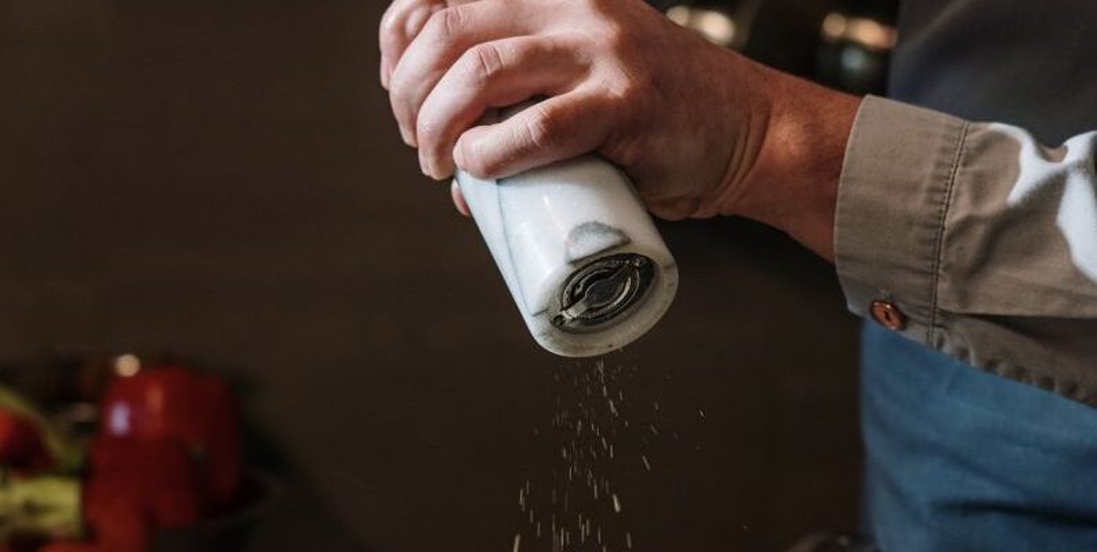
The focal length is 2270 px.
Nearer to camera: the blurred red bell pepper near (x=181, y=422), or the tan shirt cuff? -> the tan shirt cuff
